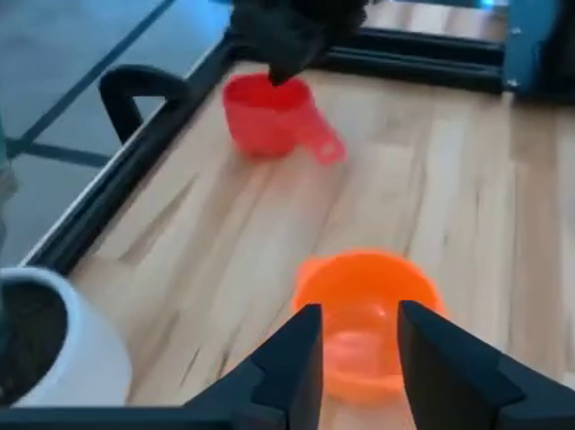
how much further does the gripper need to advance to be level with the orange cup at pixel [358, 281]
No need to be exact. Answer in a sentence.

I'd say 6 inches.

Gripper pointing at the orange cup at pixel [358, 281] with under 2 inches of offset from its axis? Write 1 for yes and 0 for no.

0

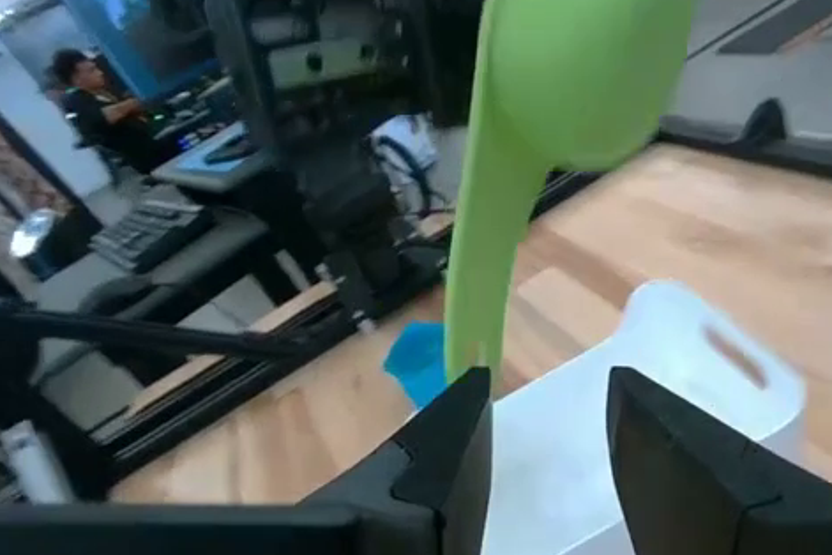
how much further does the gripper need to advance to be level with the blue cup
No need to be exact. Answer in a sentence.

I'd say 14 inches.

